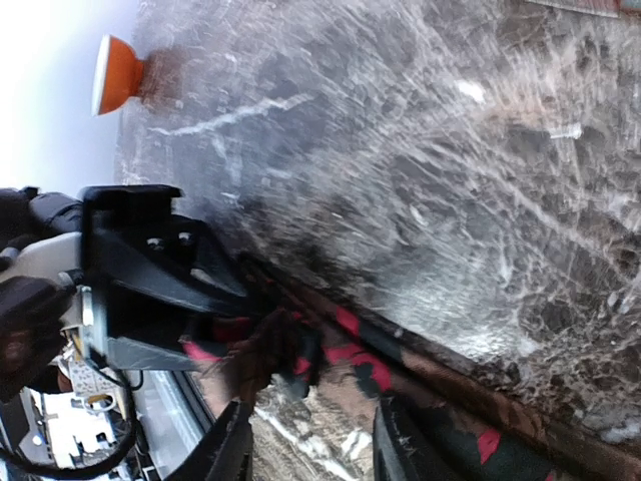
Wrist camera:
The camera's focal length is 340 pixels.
left or right of the jaws: the orange cup at (118, 69) Pretty sure it's left.
What forward distance along the gripper's pointing direction separates the fingertips from the orange cup at (118, 69)? About 34.6 centimeters, forward only.
Estimate the vertical offset, in the tool frame, from the end-effector axis to the orange cup at (118, 69). Just 13.2 centimeters up.
